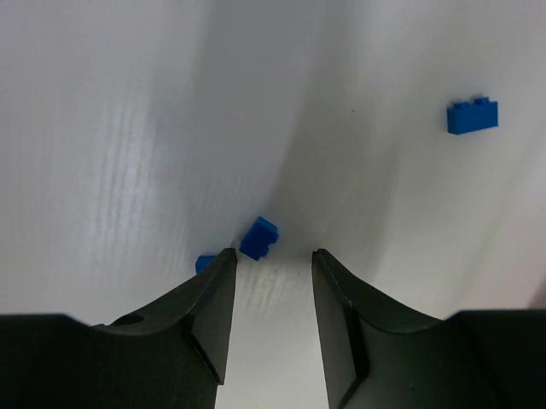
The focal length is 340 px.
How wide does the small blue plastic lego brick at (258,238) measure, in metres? Around 0.011 metres
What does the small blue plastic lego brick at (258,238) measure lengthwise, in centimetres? Around 1.7 centimetres
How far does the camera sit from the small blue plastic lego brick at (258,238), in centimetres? Around 14.2 centimetres
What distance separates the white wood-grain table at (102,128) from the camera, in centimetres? Around 12.9 centimetres
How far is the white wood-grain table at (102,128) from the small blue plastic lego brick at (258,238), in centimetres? Around 7.5 centimetres
